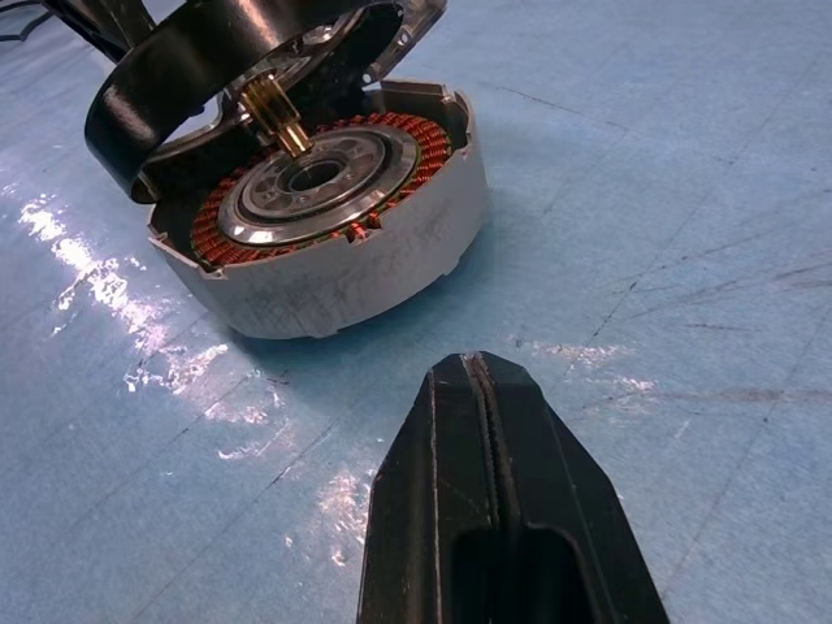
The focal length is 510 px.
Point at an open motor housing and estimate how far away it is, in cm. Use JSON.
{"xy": [332, 255], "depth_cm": 12.0}
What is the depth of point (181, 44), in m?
0.11
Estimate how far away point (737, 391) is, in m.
0.10
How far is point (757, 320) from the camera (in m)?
0.11
